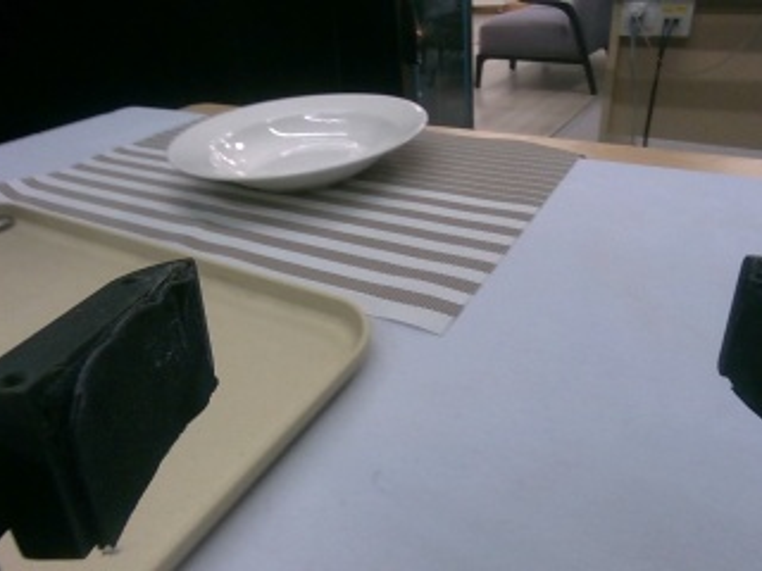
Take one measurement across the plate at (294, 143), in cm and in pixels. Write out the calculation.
True size ≈ 19.7 cm
Edges: (171, 159), (423, 127)
Size in the image = √((423 − 171)² + (159 − 127)²) = 254 px
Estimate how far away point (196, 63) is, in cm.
101.4
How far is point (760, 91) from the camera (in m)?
1.28
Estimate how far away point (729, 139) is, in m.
1.36
